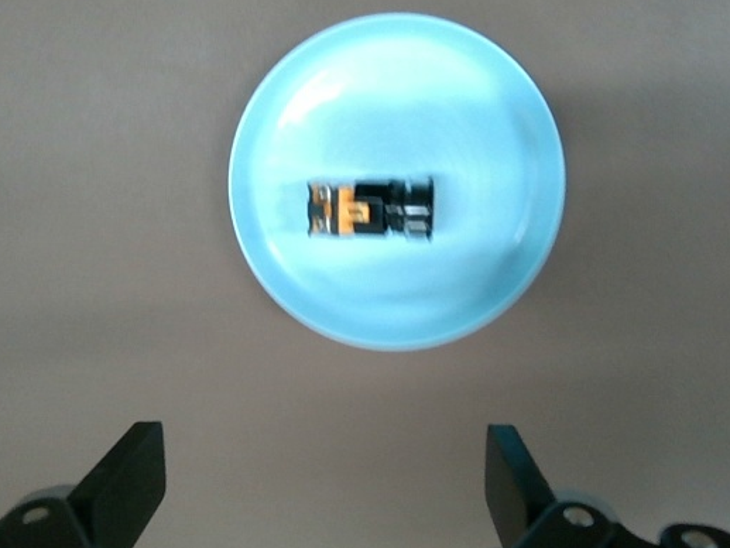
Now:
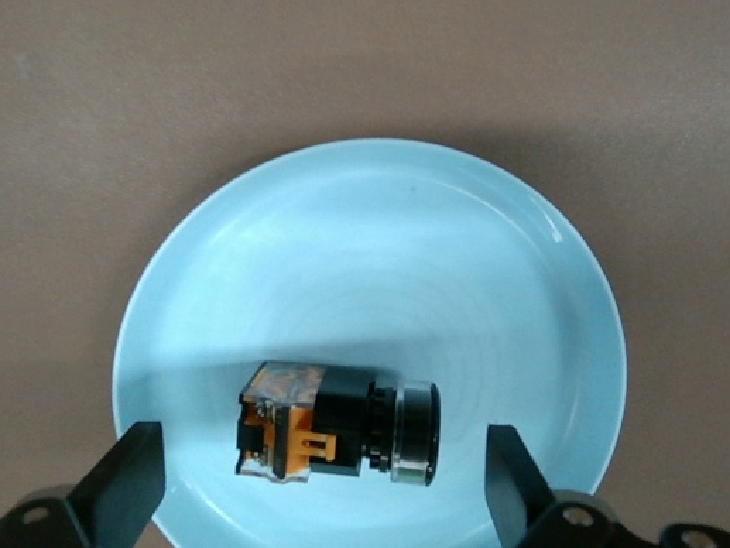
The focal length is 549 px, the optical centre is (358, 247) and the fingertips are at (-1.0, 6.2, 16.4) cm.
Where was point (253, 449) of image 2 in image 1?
[318, 218]
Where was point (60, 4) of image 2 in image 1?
out of view
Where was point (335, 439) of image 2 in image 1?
[368, 208]
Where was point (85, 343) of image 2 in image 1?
[206, 169]
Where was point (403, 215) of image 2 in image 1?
[409, 70]
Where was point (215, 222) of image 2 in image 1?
[285, 81]
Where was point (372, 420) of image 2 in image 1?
[390, 197]
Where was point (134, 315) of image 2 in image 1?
[238, 147]
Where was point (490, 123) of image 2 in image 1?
[466, 1]
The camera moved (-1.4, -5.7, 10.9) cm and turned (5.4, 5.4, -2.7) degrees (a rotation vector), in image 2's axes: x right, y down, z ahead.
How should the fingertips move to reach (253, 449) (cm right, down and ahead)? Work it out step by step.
In image 1: (318, 218)
Lens distortion: small
Without the rotation = (318, 218) rotated by (-5.4, -5.4, 2.7) degrees = (266, 267)
Shift in y = 267 - 449 = -182 px
Pixels from centre = 267 - 247 = 20 px
Depth = (focal length * move down - pixels from centre * move ahead) / shift = (549 * (-5.7) - 20 * 10.9) / (-182) = (-3129.3 - 218) / (-182) = -3347.3 / (-182) = 18.4 cm
Right of the camera = (x - centre x) * depth / focal length = (253 - 358) * 18.4 / 549 = -3.5 cm
Down from the camera = (y - centre y) * depth / focal length = (449 - 247) * 18.4 / 549 = 6.8 cm
Offset = (right, down, depth) - fingertips = (-3.5, 6.8, 18.4) - (-1.0, 6.2, 16.4) = (-2.5, 0.6, 2.0) cm
Is that point where the fingertips would close? no
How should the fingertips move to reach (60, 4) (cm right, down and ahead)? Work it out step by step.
In image 1: out of view, so can't triangulate
Depth by eye ~ 19.1 cm
Right of the camera = (x - centre x) * depth / focal length = (60 - 358) * 19.1 / 549 = -10.4 cm
Down from the camera = (y - centre y) * depth / focal length = (4 - 247) * 19.1 / 549 = -8.5 cm
Offset = (right, down, depth) - fingertips = (-10.4, -8.5, 19.1) - (-1.0, 6.2, 16.4) = (-9.4, -14.7, 2.7) cm
Is that point where the fingertips would close? no
